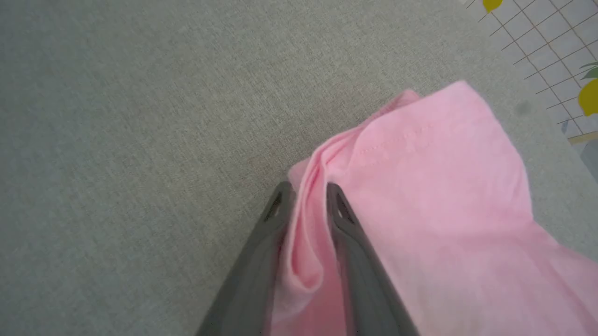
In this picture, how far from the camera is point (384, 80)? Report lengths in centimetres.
~16.9 centimetres
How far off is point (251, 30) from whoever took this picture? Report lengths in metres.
~0.159 metres
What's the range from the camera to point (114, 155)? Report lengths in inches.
~5.1 inches
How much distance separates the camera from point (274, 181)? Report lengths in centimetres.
~13.9 centimetres
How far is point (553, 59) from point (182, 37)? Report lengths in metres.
~0.789 metres
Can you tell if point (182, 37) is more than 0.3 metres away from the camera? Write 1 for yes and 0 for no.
0
